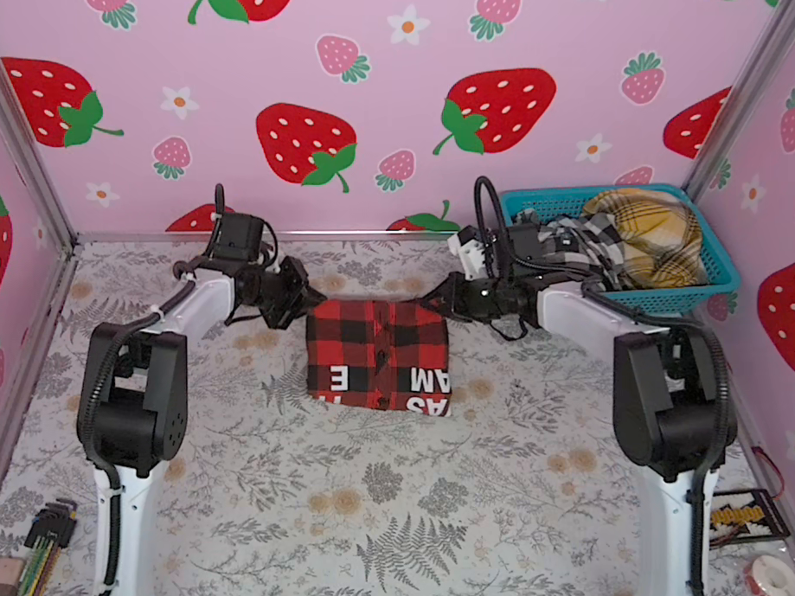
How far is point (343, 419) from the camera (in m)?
0.988
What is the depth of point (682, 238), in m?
1.092
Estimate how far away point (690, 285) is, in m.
1.053
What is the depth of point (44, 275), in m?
1.221
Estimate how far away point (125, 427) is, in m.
0.602
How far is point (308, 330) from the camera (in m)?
0.973
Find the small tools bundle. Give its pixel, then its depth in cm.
(52, 530), 85.3 cm
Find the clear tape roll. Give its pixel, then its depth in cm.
(769, 578), 82.6 cm
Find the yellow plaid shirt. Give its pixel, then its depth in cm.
(663, 238), 108.6 cm
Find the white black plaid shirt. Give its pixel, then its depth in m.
(589, 243), 1.100 m
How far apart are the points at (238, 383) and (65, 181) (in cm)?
51.3
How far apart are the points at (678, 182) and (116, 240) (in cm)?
108.1
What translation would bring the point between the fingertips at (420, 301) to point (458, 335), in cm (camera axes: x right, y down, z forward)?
7.1, 5.8, 5.4
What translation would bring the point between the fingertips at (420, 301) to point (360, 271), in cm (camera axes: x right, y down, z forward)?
-9.3, -5.6, 14.7
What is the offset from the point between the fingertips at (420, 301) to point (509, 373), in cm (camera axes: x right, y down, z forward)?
14.6, 11.8, 0.6
